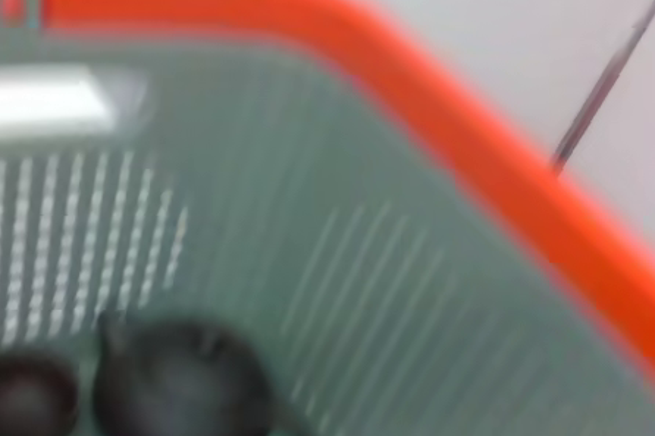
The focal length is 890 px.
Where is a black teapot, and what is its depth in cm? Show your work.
Location: (187, 410)
Opposite edges: (95, 395), (288, 408)
Span in the image = sqrt((288 - 95)^2 + (408 - 395)^2) = 193 px
Physical span: about 8.9 cm
Depth = focal length * physical span / span in the image = 890 * 8.9 / 193 = 41.0 cm
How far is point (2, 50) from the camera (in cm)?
29.5
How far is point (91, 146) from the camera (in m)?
0.348
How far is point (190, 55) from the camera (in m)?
0.339
